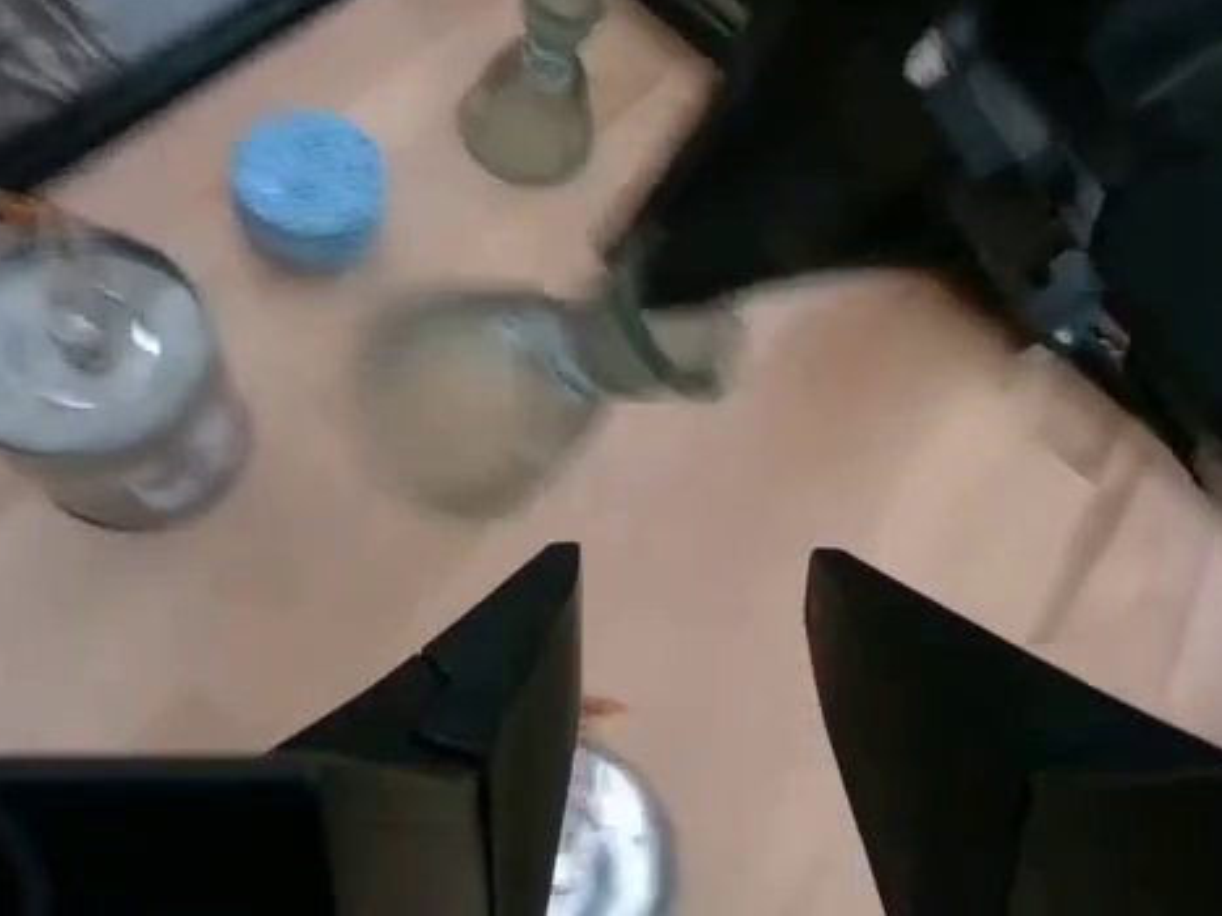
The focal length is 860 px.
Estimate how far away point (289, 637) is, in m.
0.321
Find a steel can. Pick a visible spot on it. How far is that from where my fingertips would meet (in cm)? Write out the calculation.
Where the fingertips would meet: at (705, 588), depth ≈ 10.9 cm
Steel can: at (79, 375), depth ≈ 24.8 cm
Forward = object depth - fingertip depth = 24.8 - 10.9 = 13.9 cm
Right of the fingertips ≈ -16.9 cm
Down from the fingertips ≈ -3.8 cm
Distance = √(forward² + right² + down²) = √(13.9² + (-16.9)² + (-3.8)²) = 22.2 cm
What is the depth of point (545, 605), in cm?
8.6
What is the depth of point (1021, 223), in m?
0.153
